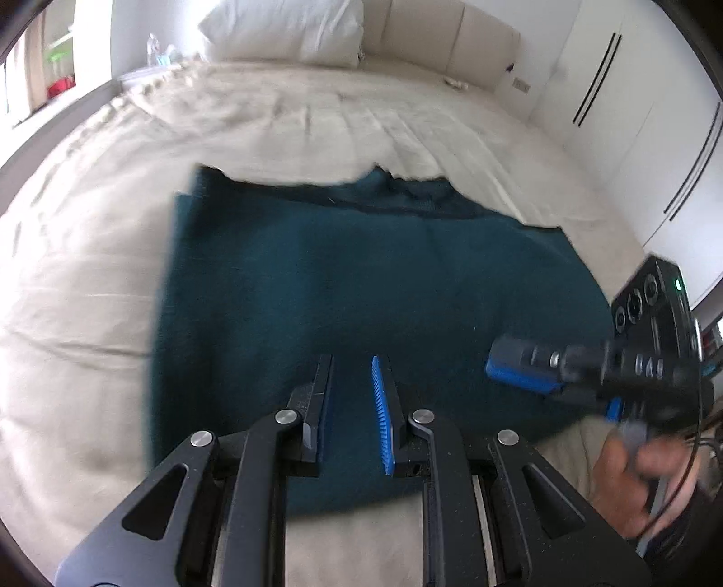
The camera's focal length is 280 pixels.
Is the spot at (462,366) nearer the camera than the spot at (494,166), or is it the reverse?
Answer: the spot at (462,366)
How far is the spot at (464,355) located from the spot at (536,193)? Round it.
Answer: approximately 19 in
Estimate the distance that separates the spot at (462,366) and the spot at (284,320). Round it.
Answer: approximately 5 in
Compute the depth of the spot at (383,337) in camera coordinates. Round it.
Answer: approximately 7 in
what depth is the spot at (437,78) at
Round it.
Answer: approximately 43 in
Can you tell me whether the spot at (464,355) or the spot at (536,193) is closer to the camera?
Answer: the spot at (464,355)
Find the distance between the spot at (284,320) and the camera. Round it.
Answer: approximately 7 in
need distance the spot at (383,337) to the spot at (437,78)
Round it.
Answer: approximately 61 in
